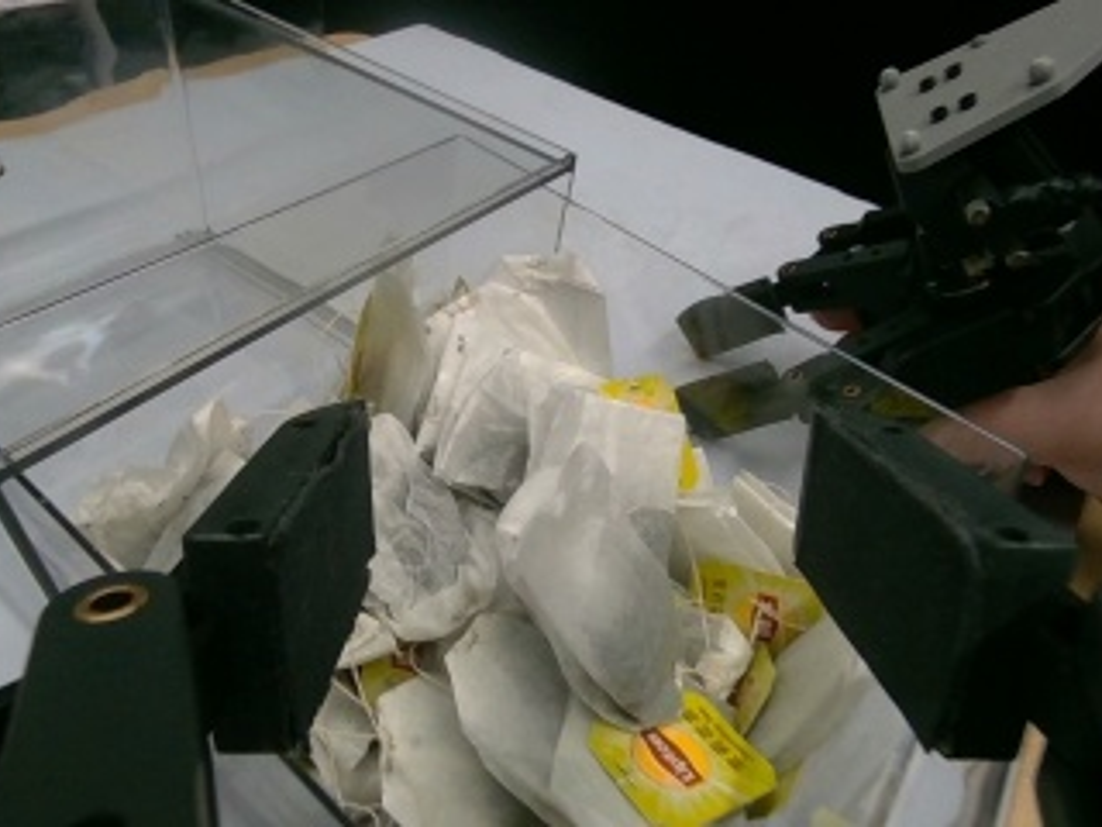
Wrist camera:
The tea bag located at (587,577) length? ~0.055 m
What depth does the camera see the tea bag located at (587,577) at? ~0.149 m
